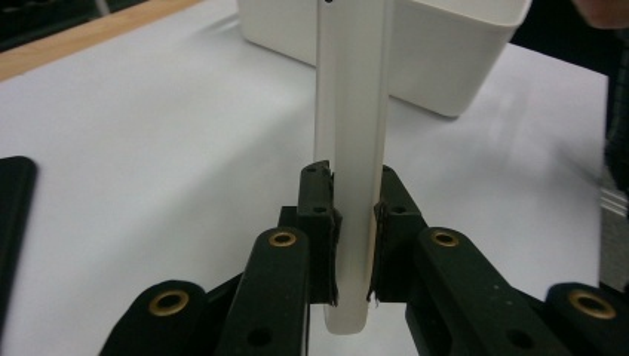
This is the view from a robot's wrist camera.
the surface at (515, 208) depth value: 24.8 cm
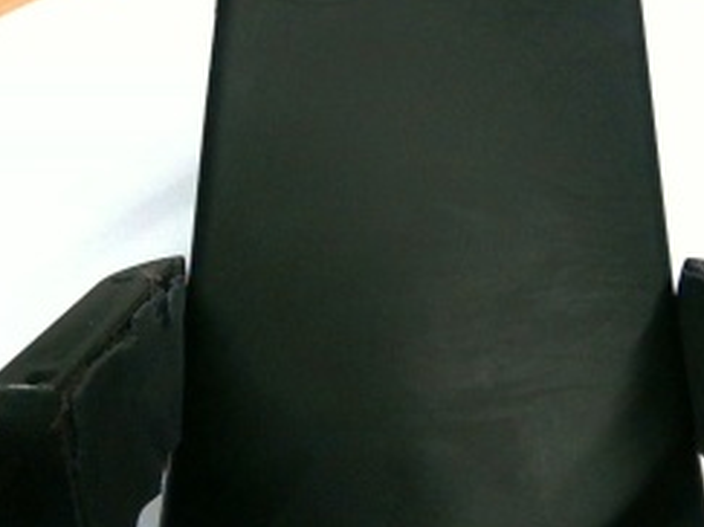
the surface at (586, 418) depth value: 8.9 cm
